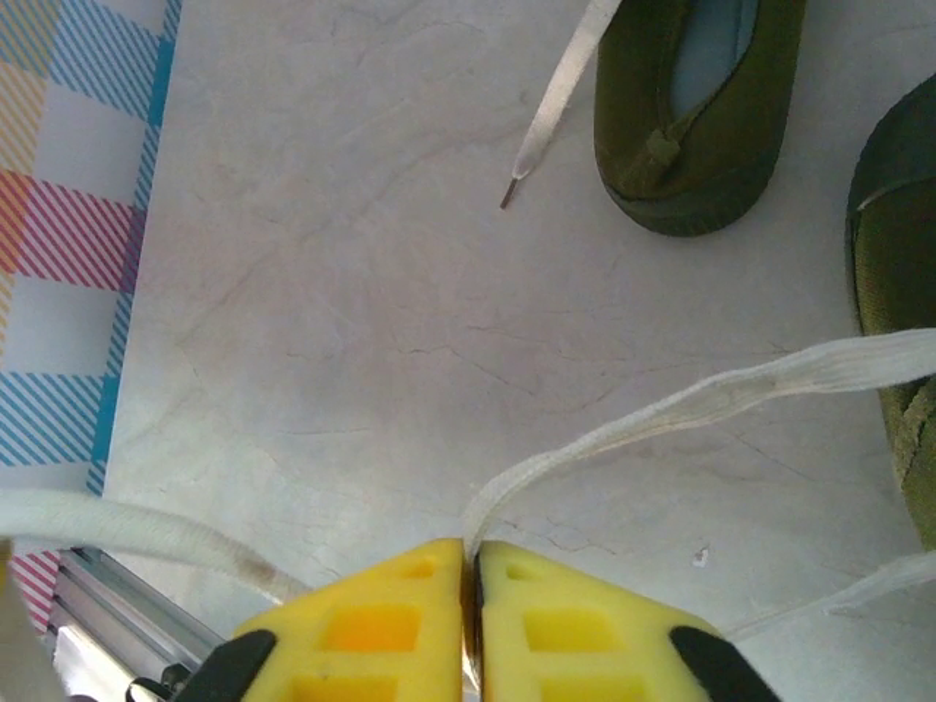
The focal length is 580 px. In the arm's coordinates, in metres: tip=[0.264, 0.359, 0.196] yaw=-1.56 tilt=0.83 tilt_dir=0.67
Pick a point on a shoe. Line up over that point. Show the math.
Shoe: pixel (892, 198)
Going straight down, the gripper lands at: (706, 492)
Error right in the picture ≈ 0.072 m
Error up in the picture ≈ 0.097 m
Picture right, in the arm's axes = (cos(yaw), sin(yaw)) = (cos(-1.56), sin(-1.56)) = (0.011, -1.000)
Picture up, in the arm's axes = (-sin(yaw), cos(yaw)) = (1.000, 0.011)
Move = error right * picture right + error up * picture up = 0.072 * (0.011, -1.000) + 0.097 * (1.000, 0.011) = (0.098, -0.071) m
New position = tip + move = (0.264, 0.359) + (0.098, -0.071) = (0.362, 0.288) m
Length of the move = sqrt(0.098^2 + (-0.071)^2) = 0.121 m
Lined up before moving (within 0.02 m)? 0.121 >= 0.02, so no
